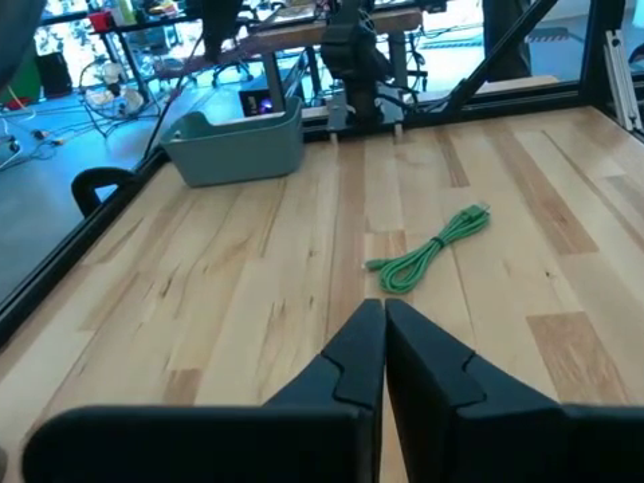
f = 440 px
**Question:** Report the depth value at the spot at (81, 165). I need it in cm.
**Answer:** Around 378.5 cm

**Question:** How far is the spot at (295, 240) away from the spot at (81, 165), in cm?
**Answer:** Around 389.2 cm

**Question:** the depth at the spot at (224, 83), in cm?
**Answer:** Around 451.4 cm

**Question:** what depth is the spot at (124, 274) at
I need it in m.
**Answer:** Around 0.522 m

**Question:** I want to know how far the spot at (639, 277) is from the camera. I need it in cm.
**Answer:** Around 35.9 cm

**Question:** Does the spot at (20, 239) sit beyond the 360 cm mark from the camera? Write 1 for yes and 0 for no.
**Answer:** 0

